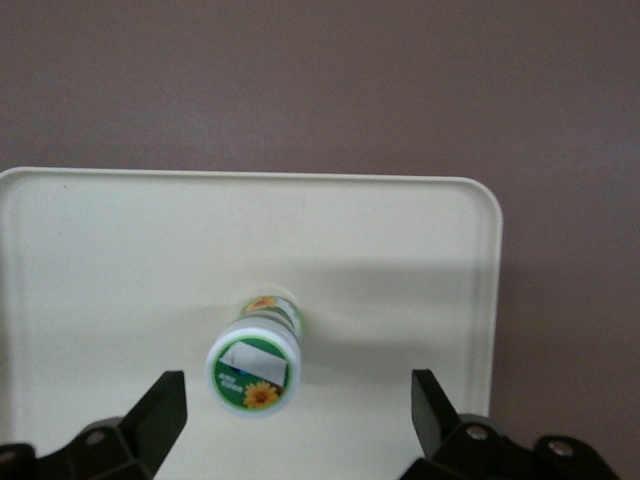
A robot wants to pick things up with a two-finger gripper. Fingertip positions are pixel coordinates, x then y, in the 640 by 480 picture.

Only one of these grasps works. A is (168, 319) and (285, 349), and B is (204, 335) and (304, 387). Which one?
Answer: B

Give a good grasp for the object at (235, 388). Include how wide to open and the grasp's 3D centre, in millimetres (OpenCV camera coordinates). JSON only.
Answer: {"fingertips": [[203, 332], [315, 372]], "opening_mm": 77, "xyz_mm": [-42, 72, 248]}

